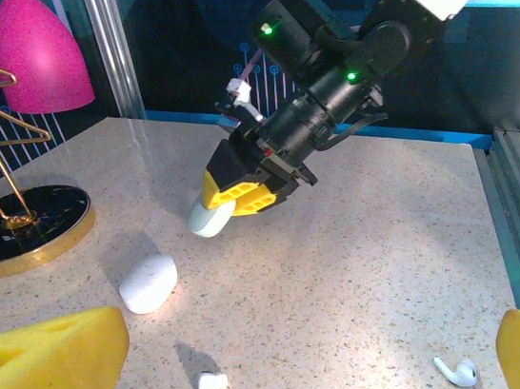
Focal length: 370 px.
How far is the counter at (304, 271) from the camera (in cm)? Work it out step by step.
True size ≈ 49.7 cm
Edges: (30, 271), (506, 271)
Size in pixels = 506 - 30 = 476 px
Distance from the camera = focal length · true size / size in pixels = 370 · 49.7 / 476 = 38.6 cm
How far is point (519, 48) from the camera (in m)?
0.572
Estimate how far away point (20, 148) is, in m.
0.592
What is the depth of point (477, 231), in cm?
42.2
